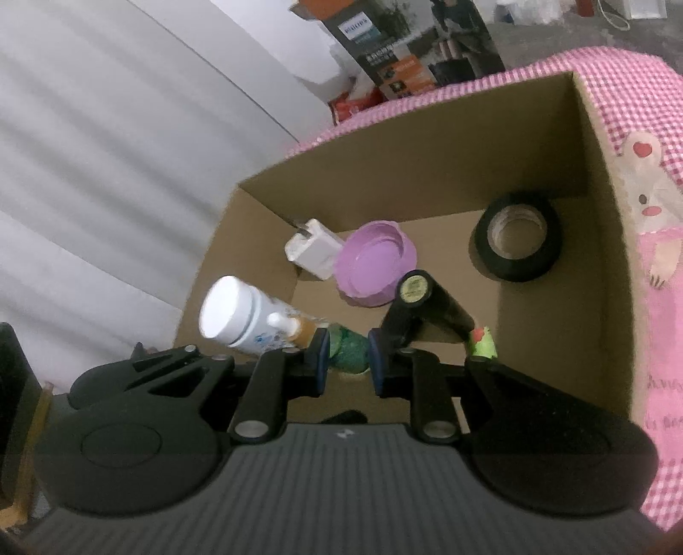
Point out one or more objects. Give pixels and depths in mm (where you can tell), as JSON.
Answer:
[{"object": "pink checked cloth", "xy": [632, 86]}, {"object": "purple lid", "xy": [376, 265], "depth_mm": 277}, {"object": "green bottle", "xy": [350, 352]}, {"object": "black tube", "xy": [444, 312], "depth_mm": 170}, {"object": "black tape roll", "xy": [517, 239], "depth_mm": 208}, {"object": "white pill bottle", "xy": [238, 316], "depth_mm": 205}]

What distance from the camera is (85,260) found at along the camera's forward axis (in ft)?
2.607

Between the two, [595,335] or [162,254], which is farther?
[162,254]

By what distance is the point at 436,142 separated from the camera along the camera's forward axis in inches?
7.92

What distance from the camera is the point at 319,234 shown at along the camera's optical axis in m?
0.285

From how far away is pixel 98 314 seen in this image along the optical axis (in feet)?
2.767

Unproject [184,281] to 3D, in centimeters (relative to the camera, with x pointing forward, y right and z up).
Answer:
(114.1, -64.7, -6.3)

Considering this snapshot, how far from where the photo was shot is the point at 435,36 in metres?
0.781

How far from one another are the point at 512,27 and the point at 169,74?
1.590m

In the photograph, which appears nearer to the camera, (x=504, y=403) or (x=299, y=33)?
(x=504, y=403)

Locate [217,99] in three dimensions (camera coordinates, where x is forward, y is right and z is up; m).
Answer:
(1.212, -0.589, 0.757)

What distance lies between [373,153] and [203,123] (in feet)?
4.106

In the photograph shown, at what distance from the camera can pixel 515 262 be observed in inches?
7.82

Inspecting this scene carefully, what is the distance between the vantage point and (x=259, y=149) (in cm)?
138.0

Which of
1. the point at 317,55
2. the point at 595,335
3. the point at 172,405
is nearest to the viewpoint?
the point at 172,405

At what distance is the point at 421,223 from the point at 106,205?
114.1 cm

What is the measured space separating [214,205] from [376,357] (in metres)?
1.287

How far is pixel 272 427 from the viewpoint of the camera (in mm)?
58
